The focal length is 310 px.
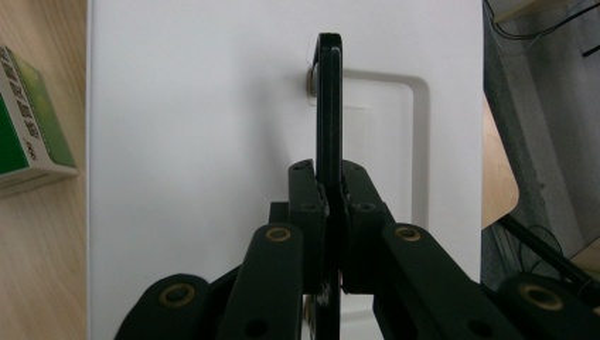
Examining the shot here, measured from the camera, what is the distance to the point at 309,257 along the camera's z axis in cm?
7.9

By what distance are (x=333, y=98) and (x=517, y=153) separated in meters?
1.489

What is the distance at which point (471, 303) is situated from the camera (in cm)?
5.2

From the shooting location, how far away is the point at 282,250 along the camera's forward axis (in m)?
0.067

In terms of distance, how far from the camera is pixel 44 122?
21.2 cm

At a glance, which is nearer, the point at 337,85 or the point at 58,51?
the point at 337,85

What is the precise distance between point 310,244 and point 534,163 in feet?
5.211

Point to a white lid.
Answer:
(197, 142)

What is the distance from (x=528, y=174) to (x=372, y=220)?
5.069 ft

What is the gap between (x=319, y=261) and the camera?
79 millimetres

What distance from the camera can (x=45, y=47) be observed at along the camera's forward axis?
23.9cm

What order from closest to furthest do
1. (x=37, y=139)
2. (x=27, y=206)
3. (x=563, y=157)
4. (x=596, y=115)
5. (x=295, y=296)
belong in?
(x=295, y=296)
(x=37, y=139)
(x=27, y=206)
(x=563, y=157)
(x=596, y=115)

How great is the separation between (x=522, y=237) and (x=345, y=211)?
1.328 m

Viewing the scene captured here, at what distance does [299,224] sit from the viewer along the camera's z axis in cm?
7.8

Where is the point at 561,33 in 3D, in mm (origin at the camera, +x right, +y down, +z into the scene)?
(1224, -638, 1430)

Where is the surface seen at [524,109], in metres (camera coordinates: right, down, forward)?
(0.966, -0.257, 1.310)

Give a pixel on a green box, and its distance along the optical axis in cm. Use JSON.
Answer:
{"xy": [27, 121], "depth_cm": 18.6}

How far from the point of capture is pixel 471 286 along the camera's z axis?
56 millimetres

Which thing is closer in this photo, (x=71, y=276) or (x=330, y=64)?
(x=330, y=64)
